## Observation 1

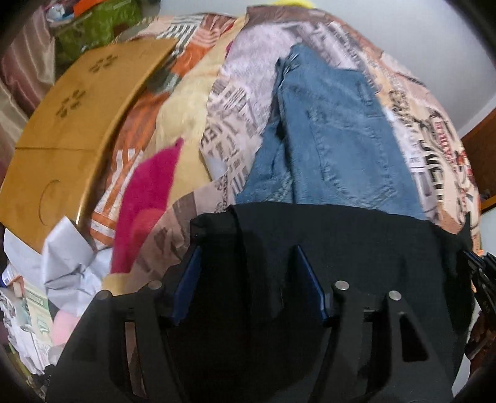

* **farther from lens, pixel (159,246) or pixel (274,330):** pixel (159,246)
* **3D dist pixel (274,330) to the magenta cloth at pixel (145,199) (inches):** 4.7
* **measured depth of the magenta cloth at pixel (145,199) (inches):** 4.8
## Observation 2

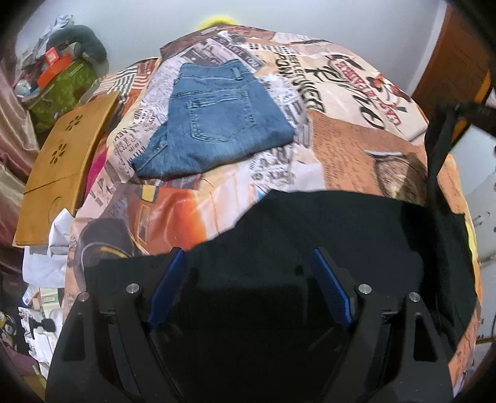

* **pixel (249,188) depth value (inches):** 9.2
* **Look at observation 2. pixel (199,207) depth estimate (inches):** 9.3
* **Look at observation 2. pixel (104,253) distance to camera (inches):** 7.0
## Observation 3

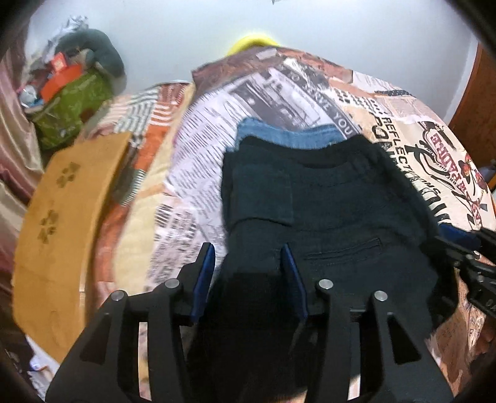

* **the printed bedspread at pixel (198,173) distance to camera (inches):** 9.5
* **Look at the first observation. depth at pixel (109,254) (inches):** 8.1
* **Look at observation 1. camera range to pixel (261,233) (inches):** 4.6
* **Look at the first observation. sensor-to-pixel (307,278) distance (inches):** 3.4
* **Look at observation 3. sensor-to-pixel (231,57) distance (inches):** 13.4
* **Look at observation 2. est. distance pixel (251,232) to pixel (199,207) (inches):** 3.8
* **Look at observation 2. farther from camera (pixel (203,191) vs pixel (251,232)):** pixel (203,191)
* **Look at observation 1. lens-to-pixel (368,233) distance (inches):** 5.3
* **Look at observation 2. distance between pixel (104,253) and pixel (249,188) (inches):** 7.9
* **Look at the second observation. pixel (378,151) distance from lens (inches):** 10.7
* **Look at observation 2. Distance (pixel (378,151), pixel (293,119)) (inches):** 6.4
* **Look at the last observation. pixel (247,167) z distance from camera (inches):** 7.1
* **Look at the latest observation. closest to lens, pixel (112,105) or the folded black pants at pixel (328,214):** folded black pants at pixel (328,214)
